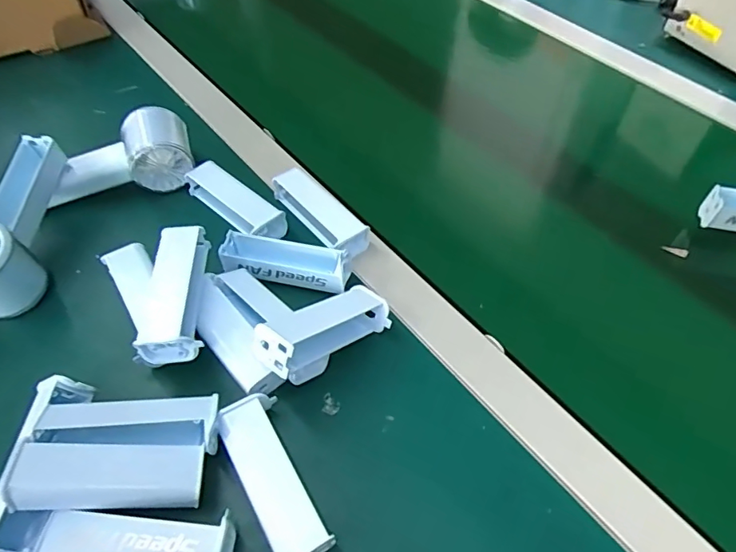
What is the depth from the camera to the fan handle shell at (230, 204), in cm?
46.4
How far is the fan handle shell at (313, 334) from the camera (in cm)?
35.5
